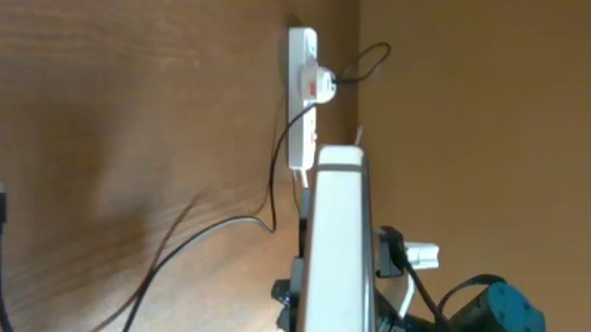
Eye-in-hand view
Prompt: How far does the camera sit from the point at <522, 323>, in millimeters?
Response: 386 mm

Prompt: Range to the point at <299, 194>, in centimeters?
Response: 78.1 cm

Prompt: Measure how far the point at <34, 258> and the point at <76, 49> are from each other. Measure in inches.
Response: 5.7 in

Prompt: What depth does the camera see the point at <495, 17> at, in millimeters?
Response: 955 mm

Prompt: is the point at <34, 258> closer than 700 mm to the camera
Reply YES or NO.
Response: YES

